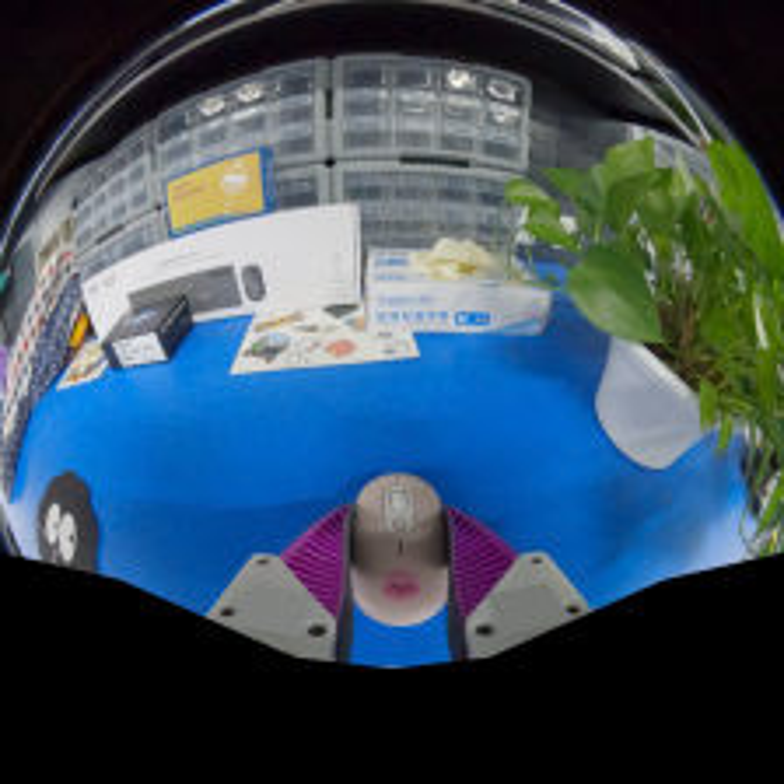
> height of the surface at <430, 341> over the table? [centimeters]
0.0
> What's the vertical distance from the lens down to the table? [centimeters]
20.1
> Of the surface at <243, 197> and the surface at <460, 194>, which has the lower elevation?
surface at <460, 194>
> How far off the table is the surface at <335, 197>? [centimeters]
14.7
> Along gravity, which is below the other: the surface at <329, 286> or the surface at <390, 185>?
surface at <329, 286>
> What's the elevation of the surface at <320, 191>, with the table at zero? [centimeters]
15.8
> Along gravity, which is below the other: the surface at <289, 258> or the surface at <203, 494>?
surface at <203, 494>
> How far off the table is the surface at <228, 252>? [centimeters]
10.3
